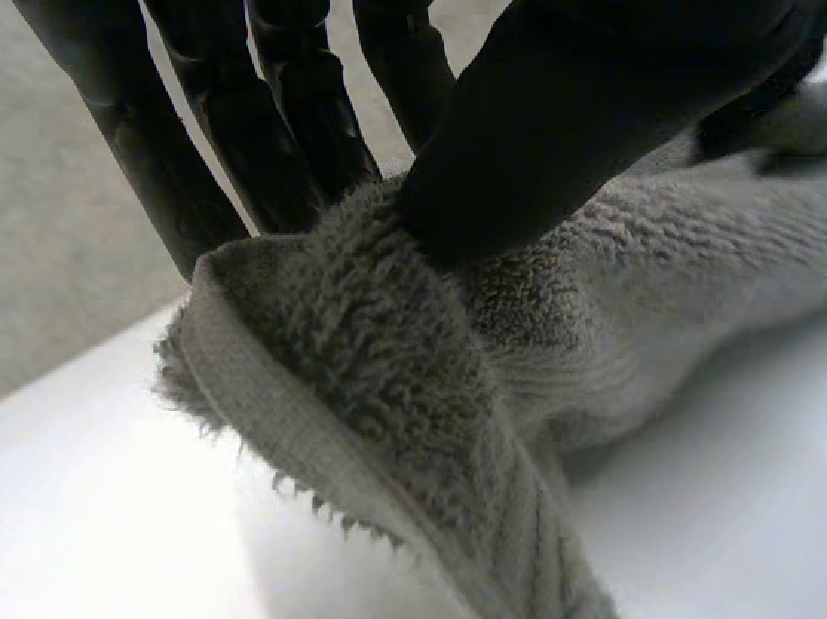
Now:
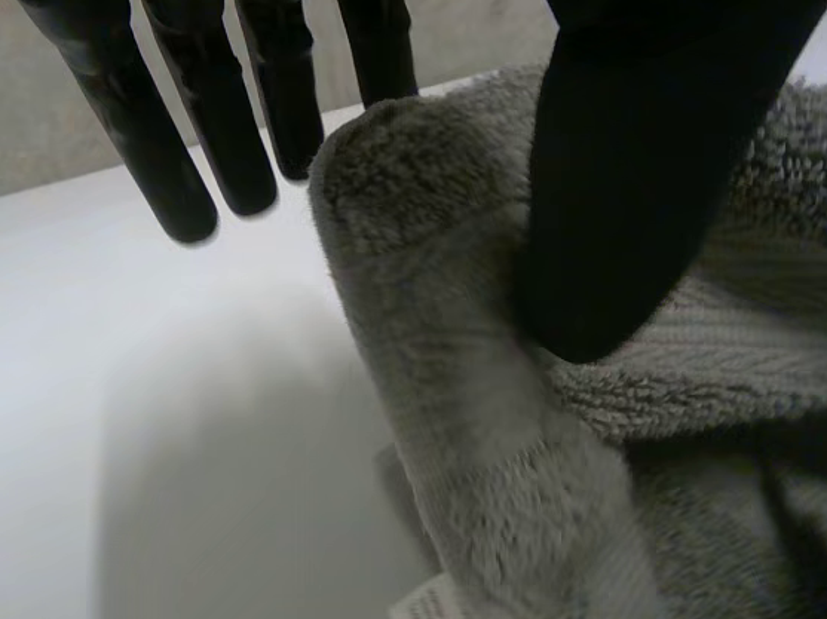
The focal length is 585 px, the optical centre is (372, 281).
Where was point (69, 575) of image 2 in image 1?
out of view
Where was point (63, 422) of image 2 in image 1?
out of view
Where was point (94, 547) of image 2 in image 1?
out of view
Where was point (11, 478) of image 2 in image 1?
out of view
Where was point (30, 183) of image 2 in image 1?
[4, 393]
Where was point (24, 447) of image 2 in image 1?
out of view
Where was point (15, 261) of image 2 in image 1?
out of view
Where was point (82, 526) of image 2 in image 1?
out of view
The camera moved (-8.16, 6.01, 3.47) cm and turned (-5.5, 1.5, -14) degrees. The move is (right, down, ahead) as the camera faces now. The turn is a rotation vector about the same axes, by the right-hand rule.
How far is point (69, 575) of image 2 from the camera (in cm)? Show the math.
In image 1: out of view, so can't triangulate
Depth by eye ≈ 27.0 cm
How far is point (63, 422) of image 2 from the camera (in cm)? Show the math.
In image 1: out of view, so can't triangulate
Depth by eye ≈ 33.5 cm
